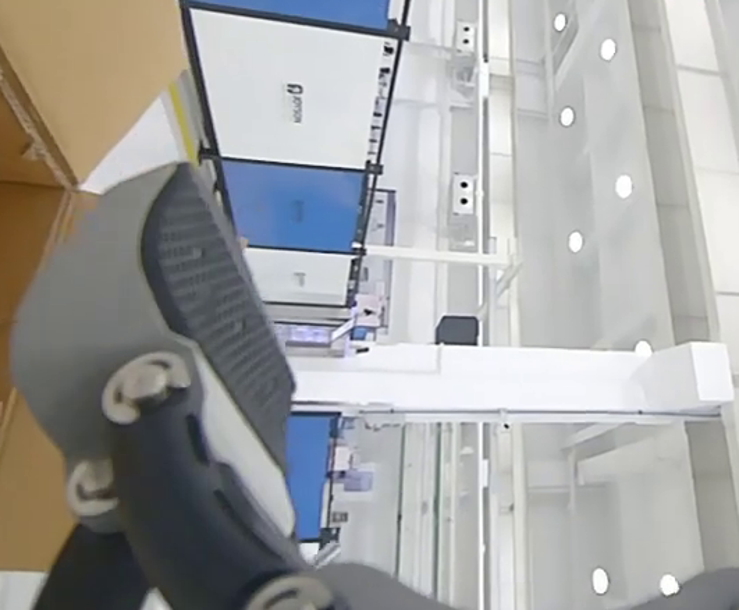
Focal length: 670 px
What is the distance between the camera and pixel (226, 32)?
around 3.3 m
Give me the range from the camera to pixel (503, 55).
around 7.6 m
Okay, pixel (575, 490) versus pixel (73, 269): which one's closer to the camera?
pixel (73, 269)
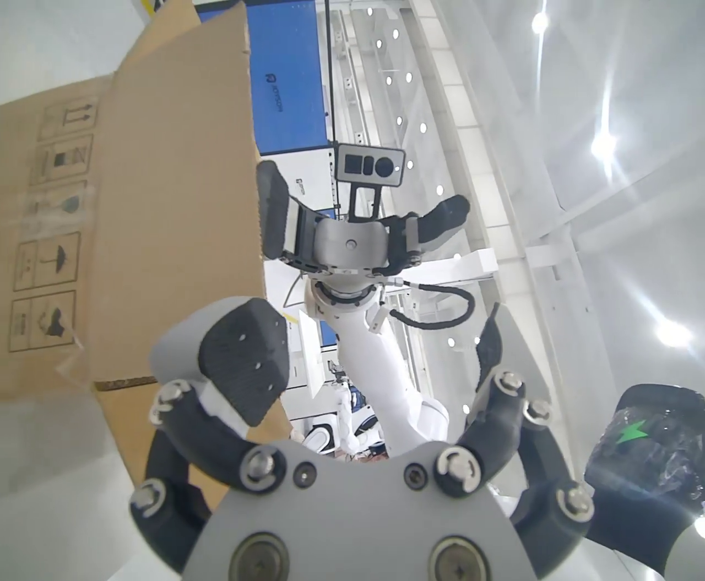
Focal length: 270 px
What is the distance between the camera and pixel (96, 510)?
around 0.3 m
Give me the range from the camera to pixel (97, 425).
around 0.3 m
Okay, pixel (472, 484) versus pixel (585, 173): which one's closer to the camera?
pixel (472, 484)
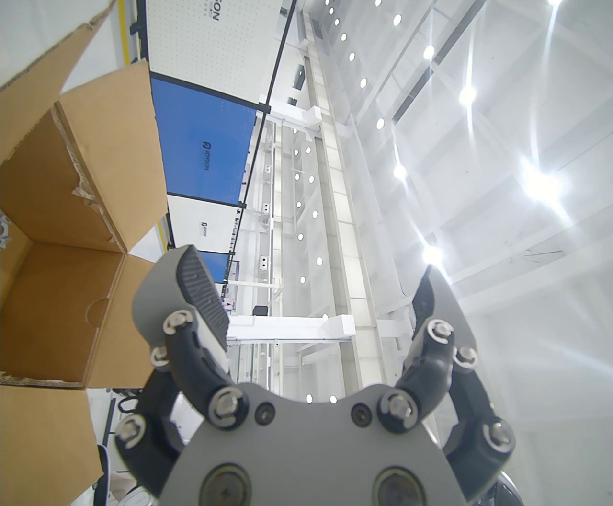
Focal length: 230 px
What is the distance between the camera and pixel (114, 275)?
around 0.4 m
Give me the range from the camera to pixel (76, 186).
around 0.3 m
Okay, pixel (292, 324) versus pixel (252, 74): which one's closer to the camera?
pixel (252, 74)
